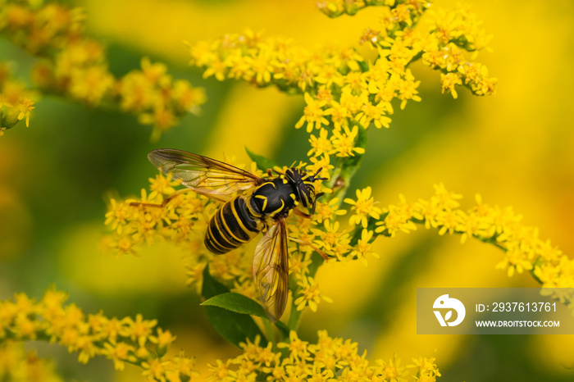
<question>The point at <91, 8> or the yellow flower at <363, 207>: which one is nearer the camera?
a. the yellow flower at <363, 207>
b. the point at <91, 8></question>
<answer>a. the yellow flower at <363, 207></answer>
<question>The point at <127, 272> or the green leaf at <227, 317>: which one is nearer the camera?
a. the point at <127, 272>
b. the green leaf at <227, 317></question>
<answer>b. the green leaf at <227, 317></answer>
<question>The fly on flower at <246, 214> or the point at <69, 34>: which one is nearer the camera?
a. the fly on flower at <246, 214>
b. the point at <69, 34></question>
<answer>a. the fly on flower at <246, 214></answer>
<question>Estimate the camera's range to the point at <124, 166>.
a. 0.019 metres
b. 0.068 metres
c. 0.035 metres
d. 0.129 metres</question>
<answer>d. 0.129 metres</answer>
